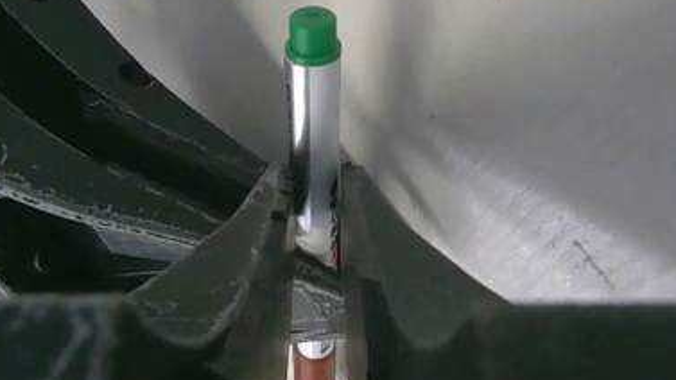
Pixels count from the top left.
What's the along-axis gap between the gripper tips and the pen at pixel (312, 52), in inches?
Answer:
0.3 inches.
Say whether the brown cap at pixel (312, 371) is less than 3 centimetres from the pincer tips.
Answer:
No.
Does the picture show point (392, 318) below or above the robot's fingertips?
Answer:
Below.
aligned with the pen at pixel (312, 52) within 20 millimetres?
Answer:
No.
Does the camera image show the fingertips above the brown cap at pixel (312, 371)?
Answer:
Yes.
